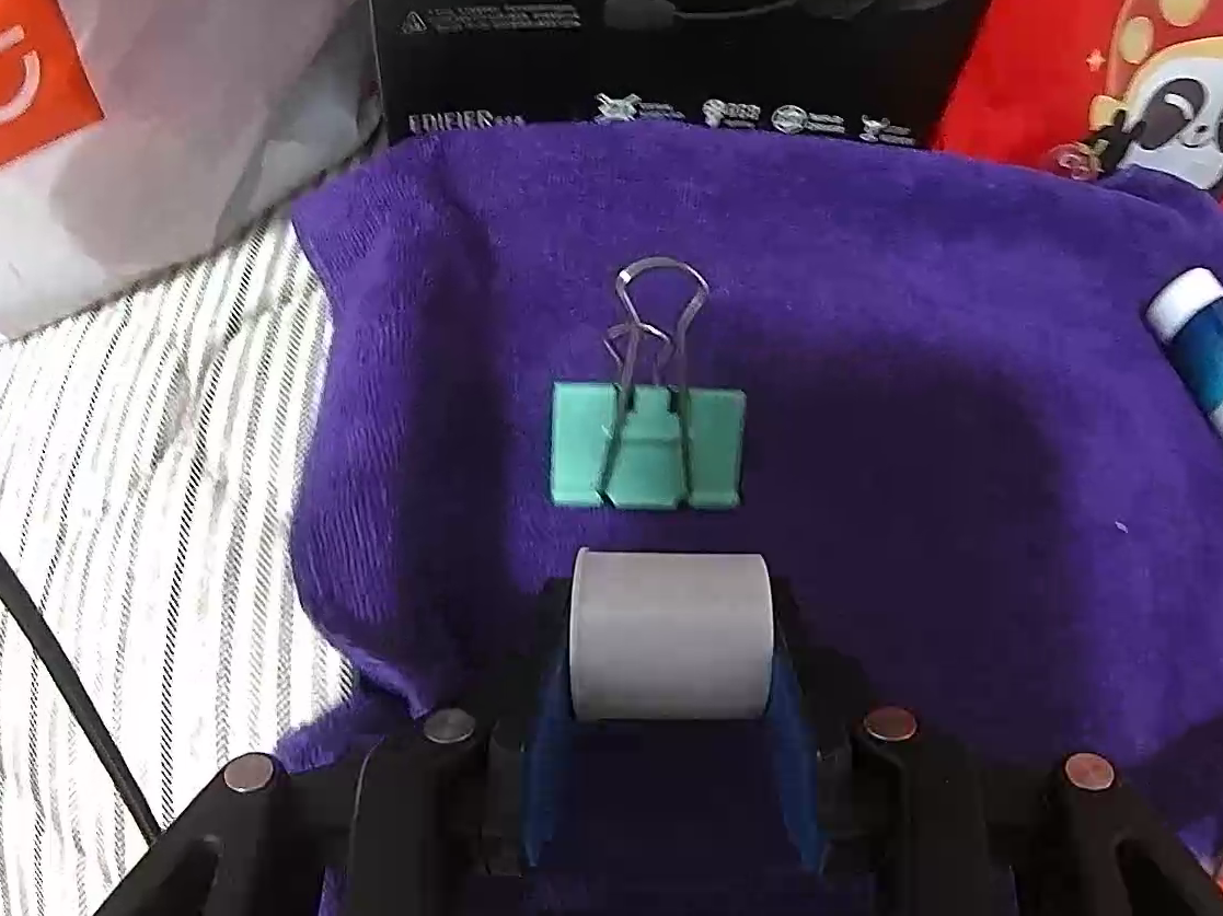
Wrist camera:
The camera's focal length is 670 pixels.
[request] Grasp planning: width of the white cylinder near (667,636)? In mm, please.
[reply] 31 millimetres
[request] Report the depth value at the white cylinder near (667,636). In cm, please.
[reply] 9.8 centimetres
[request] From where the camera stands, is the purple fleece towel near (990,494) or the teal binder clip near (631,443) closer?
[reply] The teal binder clip
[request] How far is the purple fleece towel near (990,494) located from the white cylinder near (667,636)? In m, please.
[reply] 0.110 metres
